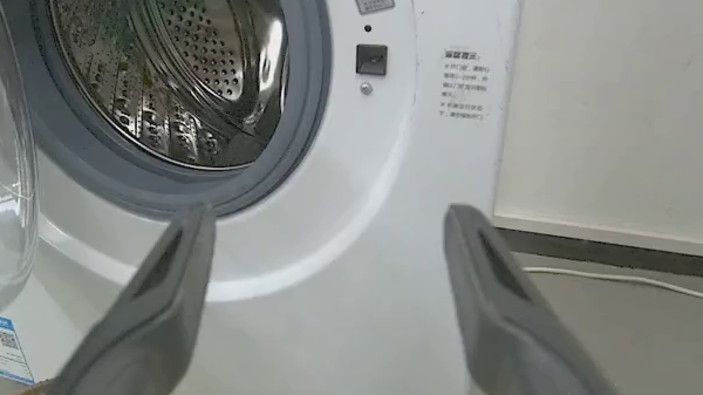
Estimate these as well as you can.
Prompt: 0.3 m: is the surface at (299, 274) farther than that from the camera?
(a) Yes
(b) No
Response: a

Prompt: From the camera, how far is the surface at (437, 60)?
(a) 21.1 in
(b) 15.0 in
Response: b

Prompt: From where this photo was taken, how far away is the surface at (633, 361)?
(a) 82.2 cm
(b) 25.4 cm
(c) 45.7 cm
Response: a

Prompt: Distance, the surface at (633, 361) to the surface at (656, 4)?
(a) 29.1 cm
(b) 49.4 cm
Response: b

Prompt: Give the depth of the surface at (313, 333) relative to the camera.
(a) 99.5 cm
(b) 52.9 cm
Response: b

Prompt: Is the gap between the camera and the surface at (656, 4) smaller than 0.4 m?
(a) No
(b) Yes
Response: a

